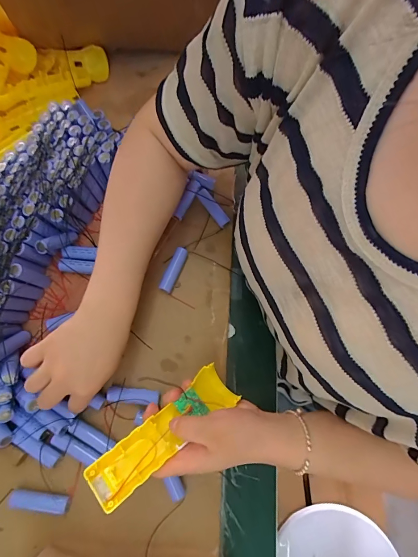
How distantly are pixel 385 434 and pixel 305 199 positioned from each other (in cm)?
22.9

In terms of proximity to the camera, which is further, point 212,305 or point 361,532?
point 361,532

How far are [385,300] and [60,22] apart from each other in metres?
0.631

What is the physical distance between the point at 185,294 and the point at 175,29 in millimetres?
467

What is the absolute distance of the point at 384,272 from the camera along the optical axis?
21.2cm

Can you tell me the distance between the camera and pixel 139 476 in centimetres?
30.0

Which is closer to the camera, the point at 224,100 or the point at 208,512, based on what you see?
the point at 224,100

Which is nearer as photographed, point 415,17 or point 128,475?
point 415,17

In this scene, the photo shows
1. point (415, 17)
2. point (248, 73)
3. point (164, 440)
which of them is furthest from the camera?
point (164, 440)

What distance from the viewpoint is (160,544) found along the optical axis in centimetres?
37.6

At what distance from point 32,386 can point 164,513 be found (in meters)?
0.217

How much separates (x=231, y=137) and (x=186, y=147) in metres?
0.050

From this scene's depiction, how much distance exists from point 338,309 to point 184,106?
0.781 feet

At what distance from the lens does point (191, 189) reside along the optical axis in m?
0.484

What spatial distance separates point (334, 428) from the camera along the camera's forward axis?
33.5 centimetres

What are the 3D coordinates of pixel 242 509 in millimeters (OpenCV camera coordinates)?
(41, 280, 389)

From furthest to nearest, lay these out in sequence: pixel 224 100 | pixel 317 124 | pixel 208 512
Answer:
pixel 208 512, pixel 224 100, pixel 317 124

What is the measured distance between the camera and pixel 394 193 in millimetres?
197

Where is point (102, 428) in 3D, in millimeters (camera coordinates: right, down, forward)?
(-133, 187, 400)

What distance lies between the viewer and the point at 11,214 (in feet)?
1.343

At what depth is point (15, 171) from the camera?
0.425m

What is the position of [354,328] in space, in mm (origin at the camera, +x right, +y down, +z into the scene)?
(109, 38, 241)

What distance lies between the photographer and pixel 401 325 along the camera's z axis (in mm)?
214
